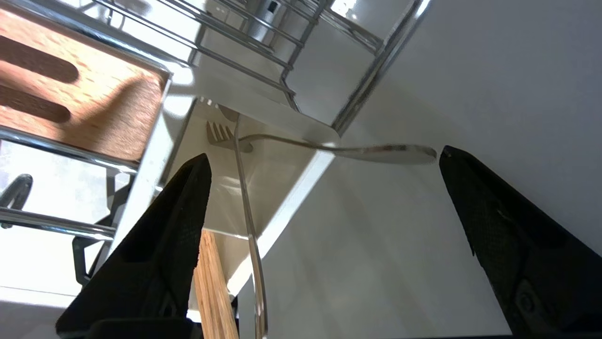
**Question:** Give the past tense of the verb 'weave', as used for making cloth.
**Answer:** Wove

**Question:** Straight-line distance, the metal fork at 329,149 to the chopstick at 211,287? Report lengths in centimeters.
**Answer:** ~11.8 centimeters

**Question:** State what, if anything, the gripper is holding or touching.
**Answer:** The gripper's fingers are open around the utensil holder, with nothing clearly gripped between them.

**Question:** What's the depth to point 279,172? Report lengths in centimeters.
**Answer:** ~17.1 centimeters

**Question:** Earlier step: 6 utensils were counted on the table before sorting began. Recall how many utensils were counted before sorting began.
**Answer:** 6 utensils

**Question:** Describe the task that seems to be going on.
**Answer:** The robot seems to be placing cutlery into, or taking it out of, a holder on a dish rack.

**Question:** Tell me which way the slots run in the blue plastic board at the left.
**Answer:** The board is brown and wood-like, not blue plastic.

**Question:** Is the chopstick at 211,287 farther from the camera than the metal fork at 329,149? (yes/no)
**Answer:** yes

